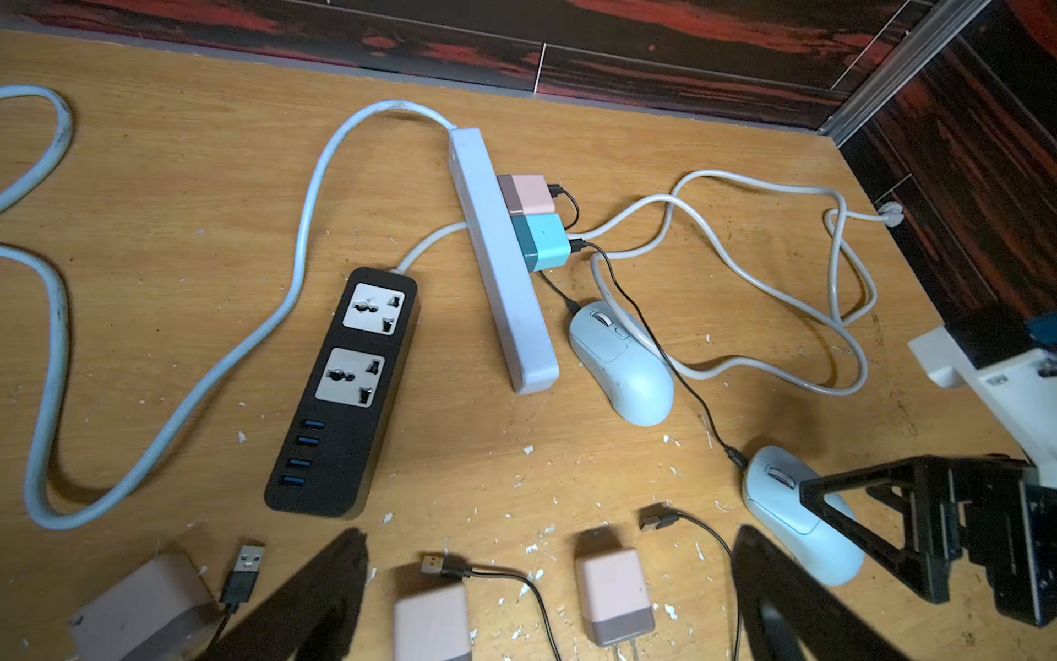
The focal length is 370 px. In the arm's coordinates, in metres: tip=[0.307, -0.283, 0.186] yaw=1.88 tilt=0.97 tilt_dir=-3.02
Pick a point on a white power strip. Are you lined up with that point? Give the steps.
White power strip: pixel (508, 285)
Going straight down, the gripper lands at: (472, 540)
Gap right in the picture ≈ 0.008 m
Gap up in the picture ≈ 0.158 m
Picture right, in the arm's axes = (cos(yaw), sin(yaw)) = (cos(1.88), sin(1.88)) = (-0.304, 0.953)
Picture up, in the arm's axes = (-sin(yaw), cos(yaw)) = (-0.953, -0.304)
Move = gap right × picture right + gap up × picture up = 0.008 × (-0.304, 0.953) + 0.158 × (-0.953, -0.304) = (-0.153, -0.040) m
New position = tip + move = (0.307, -0.283) + (-0.153, -0.040) = (0.154, -0.323) m
Length of the move = √((-0.153)² + (-0.040)²) = 0.158 m
Lined up (within 0.02 m)? 0.158 ≥ 0.02, so no
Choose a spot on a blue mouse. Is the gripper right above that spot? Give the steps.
Blue mouse: pixel (633, 375)
Going straight down, the gripper lands at: (472, 540)
Gap right in the picture ≈ 0.109 m
Gap up in the picture ≈ 0.105 m
Picture right, in the arm's axes = (cos(yaw), sin(yaw)) = (cos(1.88), sin(1.88)) = (-0.304, 0.953)
Picture up, in the arm's axes = (-sin(yaw), cos(yaw)) = (-0.953, -0.304)
Move = gap right × picture right + gap up × picture up = 0.109 × (-0.304, 0.953) + 0.105 × (-0.953, -0.304) = (-0.133, 0.072) m
New position = tip + move = (0.307, -0.283) + (-0.133, 0.072) = (0.174, -0.211) m
Length of the move = √((-0.133)² + 0.072²) = 0.151 m
Lined up (within 0.02 m)? 0.151 ≥ 0.02, so no
